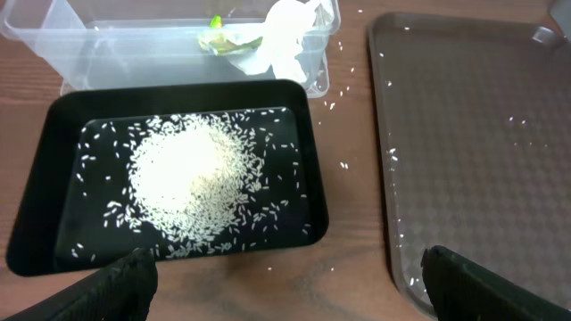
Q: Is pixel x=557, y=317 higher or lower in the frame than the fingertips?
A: In the frame, pixel x=557, y=317 appears lower than the fingertips.
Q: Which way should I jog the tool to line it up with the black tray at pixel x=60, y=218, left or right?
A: Hmm, left.
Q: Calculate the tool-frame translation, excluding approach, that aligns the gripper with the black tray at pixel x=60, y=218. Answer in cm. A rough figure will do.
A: Move 23 cm left and 10 cm down.
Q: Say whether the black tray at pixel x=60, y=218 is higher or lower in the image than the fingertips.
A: The black tray at pixel x=60, y=218 is higher in the image.
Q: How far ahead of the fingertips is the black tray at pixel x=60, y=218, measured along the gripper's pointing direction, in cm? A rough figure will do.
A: 16 cm from the fingertips.
